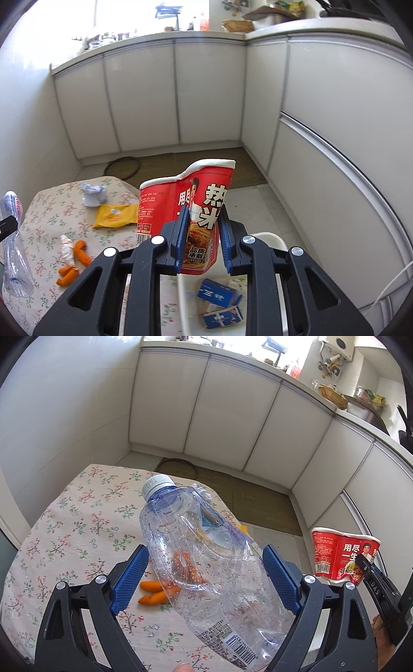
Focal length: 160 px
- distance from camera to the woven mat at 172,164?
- 96.4 centimeters
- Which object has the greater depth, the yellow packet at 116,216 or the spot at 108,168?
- the spot at 108,168
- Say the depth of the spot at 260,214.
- 66.1 centimeters
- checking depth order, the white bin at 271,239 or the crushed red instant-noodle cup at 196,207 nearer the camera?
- the crushed red instant-noodle cup
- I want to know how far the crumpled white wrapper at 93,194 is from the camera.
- 35.5 centimeters
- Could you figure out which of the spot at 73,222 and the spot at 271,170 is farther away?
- the spot at 271,170
